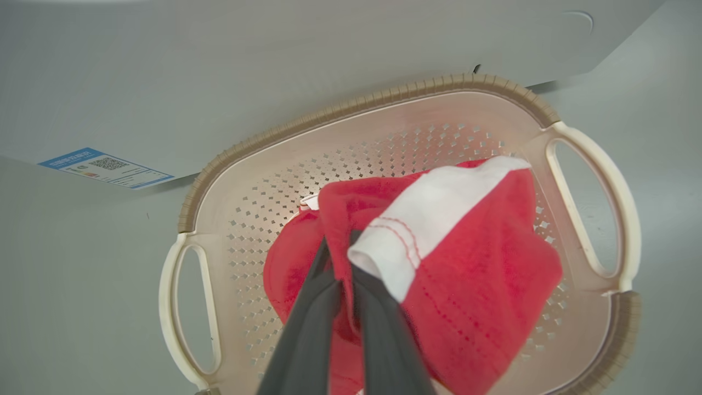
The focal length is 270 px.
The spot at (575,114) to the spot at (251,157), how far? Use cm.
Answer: About 39.8 centimetres.
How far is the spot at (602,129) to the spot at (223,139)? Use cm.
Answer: About 44.8 centimetres.
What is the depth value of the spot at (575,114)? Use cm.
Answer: About 33.6 centimetres.
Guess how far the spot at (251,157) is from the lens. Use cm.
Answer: About 19.9 centimetres.
